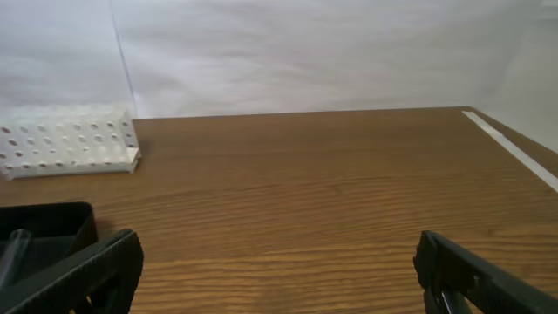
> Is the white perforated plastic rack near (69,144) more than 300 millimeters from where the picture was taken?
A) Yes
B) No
A)
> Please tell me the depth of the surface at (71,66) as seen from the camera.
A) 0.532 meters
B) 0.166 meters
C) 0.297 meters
A)
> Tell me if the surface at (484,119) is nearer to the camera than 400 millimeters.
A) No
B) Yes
A)
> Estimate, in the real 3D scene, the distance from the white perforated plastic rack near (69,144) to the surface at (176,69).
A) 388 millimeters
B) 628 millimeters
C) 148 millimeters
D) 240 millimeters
D)
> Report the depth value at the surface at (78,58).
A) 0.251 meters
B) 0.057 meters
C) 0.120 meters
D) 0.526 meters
D)
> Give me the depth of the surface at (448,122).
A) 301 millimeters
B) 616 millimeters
B)
